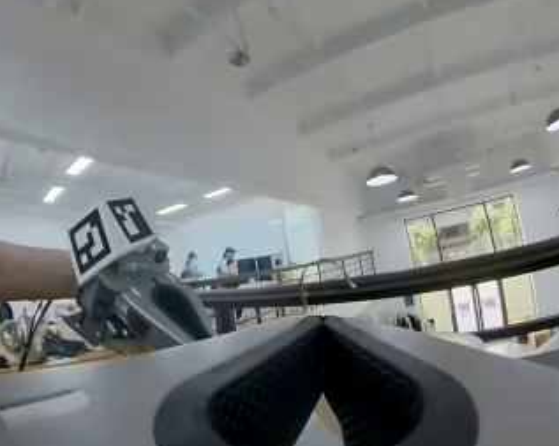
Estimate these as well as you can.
Which is closer to the camera if you compare the surface at (385, 118) and the surface at (404, 193)?
the surface at (385, 118)

Compute the depth of the surface at (113, 171) in camera coordinates. Round it.
484 centimetres

Would the surface at (295, 101) be farther from the viewpoint than the surface at (182, 69)? Write 1 for yes and 0 for no.
1

What distance separates the surface at (113, 171) from the surface at (404, 193)? Round it.
653 centimetres

In terms of distance to the camera, which is greater: the surface at (141, 327) or the surface at (422, 39)?
the surface at (422, 39)

Give me the direct distance from the surface at (141, 327) to the surface at (295, 101). Round it.
472 centimetres

